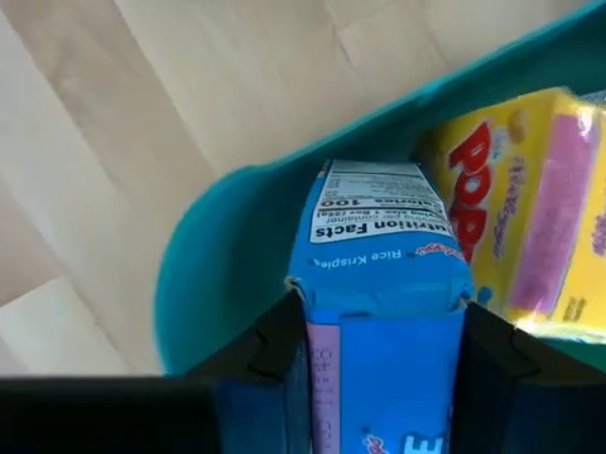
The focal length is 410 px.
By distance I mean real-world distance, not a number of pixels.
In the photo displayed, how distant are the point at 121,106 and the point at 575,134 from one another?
0.670 feet

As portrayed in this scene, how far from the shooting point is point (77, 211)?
0.223m

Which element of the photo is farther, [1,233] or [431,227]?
[1,233]

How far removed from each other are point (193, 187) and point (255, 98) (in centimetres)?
5.8

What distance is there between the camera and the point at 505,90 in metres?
0.214

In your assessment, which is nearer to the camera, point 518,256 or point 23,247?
point 518,256

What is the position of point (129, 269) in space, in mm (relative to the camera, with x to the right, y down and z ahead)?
(-93, 23, 230)

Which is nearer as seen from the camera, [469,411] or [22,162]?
[469,411]

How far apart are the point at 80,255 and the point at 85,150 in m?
0.055

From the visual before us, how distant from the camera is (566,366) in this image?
5.9 centimetres

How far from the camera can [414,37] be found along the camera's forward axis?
0.219 m

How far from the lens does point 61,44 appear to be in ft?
0.692

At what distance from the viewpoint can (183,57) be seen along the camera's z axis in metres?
0.215

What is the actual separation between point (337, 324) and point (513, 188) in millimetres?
62

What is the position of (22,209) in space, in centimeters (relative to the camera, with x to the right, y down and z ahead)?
(-14.4, -0.9, 22.2)

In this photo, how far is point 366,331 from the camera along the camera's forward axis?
0.073 m

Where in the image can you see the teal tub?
(203,303)

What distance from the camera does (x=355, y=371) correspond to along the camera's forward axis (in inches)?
2.97
